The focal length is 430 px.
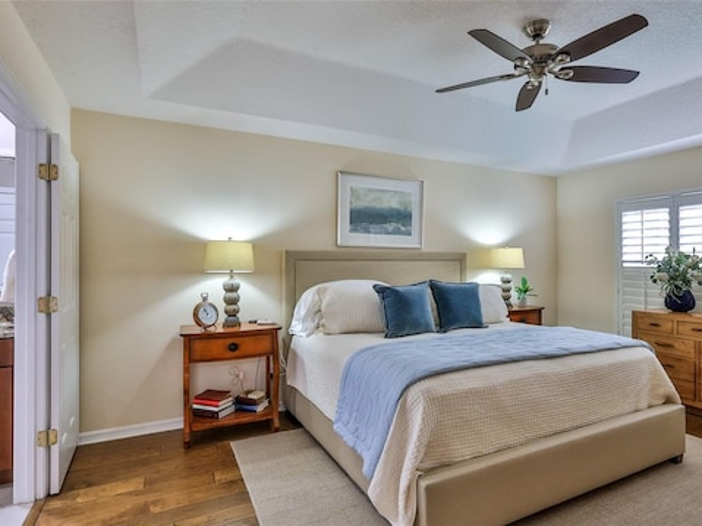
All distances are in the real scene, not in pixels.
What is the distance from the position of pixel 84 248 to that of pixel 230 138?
1.37 metres

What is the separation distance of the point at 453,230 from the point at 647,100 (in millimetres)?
2146

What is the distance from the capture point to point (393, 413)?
1.96 m

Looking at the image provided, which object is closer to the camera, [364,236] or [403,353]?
[403,353]

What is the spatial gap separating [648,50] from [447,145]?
5.68 ft

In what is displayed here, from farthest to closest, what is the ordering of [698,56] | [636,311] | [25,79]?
[636,311] → [698,56] → [25,79]

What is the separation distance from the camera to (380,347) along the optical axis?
8.41ft

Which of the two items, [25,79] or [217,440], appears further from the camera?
[217,440]

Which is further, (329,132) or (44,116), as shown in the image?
(329,132)

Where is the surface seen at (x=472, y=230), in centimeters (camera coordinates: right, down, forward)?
(140, -37, 478)

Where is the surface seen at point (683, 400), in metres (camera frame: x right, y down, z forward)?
(2.93, 1.21, 3.49)

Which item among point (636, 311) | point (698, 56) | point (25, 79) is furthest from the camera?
point (636, 311)

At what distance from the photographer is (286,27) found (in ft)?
8.72

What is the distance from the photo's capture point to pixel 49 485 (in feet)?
8.37

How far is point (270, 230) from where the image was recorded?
3831mm

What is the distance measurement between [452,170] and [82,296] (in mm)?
3564

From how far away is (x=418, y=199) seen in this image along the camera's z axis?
175 inches

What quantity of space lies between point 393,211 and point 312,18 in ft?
6.84

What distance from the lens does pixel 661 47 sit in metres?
2.68

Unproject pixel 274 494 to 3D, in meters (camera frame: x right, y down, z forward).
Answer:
(-0.41, 1.29, 2.44)

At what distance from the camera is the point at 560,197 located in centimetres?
526

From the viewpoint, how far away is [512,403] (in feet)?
6.70

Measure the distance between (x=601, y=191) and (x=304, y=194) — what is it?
3.42m
